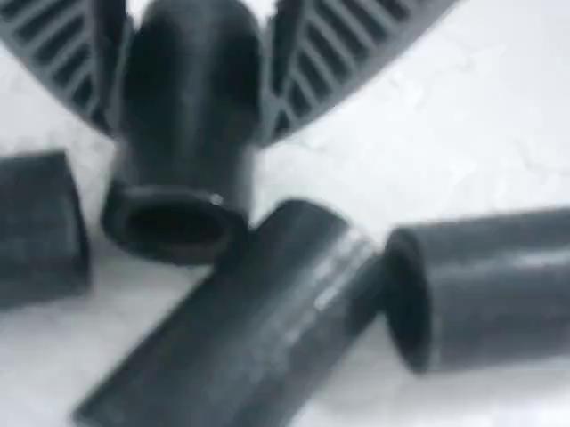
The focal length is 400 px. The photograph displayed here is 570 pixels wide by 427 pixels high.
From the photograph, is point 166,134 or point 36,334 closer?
point 166,134

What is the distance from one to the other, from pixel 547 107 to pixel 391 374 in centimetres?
10.6

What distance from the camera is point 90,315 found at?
0.488 ft

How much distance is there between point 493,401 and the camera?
0.523 feet

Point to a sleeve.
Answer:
(179, 196)

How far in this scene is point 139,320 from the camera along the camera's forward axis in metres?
0.148

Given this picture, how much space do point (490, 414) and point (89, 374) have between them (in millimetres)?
161

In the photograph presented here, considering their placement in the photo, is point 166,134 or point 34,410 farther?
point 34,410

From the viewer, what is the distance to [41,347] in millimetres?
157

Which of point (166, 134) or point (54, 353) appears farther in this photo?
point (54, 353)

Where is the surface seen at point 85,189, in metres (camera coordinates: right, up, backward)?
(-0.061, 0.005, -0.128)

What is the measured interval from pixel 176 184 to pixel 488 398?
0.146m

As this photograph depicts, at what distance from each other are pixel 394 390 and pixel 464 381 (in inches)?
1.05

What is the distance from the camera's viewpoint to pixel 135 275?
0.140 meters

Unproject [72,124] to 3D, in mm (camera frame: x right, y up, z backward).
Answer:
(-61, 24, -121)

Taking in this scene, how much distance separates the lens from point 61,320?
150 millimetres

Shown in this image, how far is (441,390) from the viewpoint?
0.158 meters

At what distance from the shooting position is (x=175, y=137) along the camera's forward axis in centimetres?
10.6
